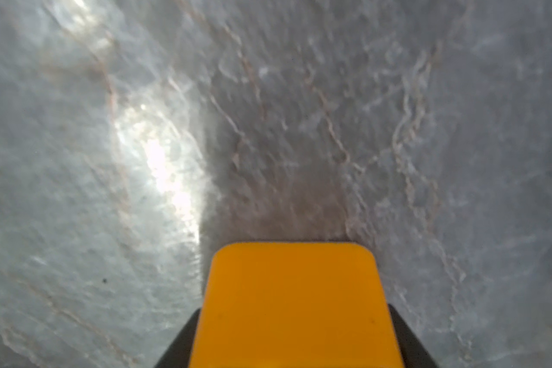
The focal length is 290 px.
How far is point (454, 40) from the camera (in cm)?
5.9
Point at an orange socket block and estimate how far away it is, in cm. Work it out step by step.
Location: (295, 320)
Edges: (196, 330), (394, 330)
Apparent span = 394 - 196 = 198 px
Physical span ~ 4.6 cm
Distance from the camera = focal length * physical span / apparent span = 290 * 4.6 / 198 = 6.7 cm
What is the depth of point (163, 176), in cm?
7.2
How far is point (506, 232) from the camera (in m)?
0.087
